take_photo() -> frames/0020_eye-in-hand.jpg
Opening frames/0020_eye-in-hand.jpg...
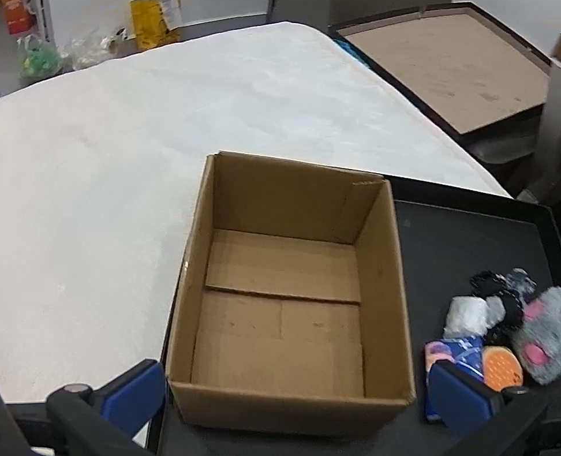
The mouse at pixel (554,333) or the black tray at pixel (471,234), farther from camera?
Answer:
The black tray.
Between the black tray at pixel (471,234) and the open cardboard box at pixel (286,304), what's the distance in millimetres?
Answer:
226 millimetres.
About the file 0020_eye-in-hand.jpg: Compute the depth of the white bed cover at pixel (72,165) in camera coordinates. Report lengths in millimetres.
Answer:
461 millimetres.
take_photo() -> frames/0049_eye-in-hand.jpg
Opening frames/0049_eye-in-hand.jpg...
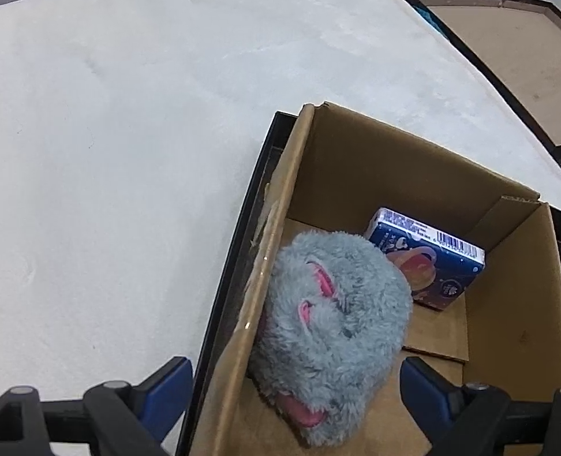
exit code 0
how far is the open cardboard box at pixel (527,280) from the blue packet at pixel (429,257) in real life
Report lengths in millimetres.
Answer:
57 millimetres.
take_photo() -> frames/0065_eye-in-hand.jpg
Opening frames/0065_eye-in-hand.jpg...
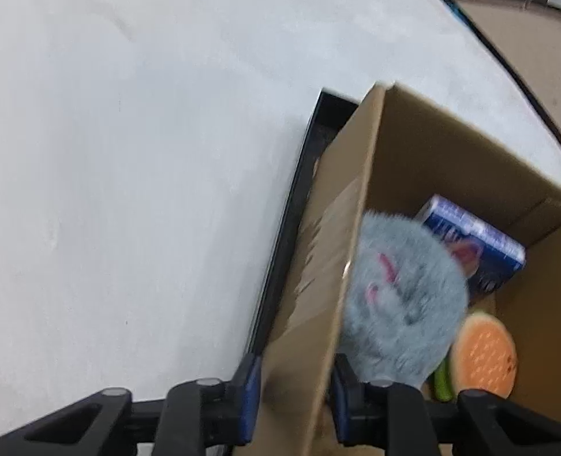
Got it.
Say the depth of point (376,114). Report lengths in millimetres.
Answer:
172 millimetres.
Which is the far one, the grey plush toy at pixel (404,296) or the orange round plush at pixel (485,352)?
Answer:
The orange round plush.
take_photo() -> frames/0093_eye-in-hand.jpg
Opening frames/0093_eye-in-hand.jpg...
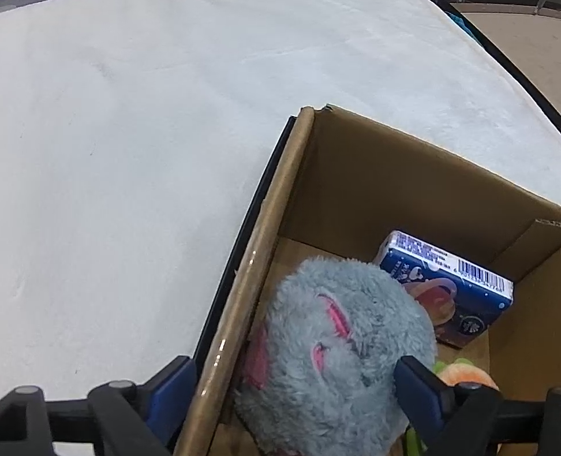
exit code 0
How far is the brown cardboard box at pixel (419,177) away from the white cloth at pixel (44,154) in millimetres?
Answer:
247 millimetres.
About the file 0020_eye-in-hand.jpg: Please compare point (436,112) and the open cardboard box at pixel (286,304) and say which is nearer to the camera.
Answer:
The open cardboard box at pixel (286,304).
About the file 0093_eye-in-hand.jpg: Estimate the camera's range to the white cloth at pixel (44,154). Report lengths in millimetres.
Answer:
271 millimetres.
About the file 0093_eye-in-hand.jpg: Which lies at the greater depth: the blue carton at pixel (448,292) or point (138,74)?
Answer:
Point (138,74).
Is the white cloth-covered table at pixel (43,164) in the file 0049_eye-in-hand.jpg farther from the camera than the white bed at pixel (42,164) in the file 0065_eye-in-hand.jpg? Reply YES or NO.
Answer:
YES.
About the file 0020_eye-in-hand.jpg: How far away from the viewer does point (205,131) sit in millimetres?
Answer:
515 millimetres.
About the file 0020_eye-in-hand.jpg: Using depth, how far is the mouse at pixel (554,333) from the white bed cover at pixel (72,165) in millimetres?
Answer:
527 millimetres.
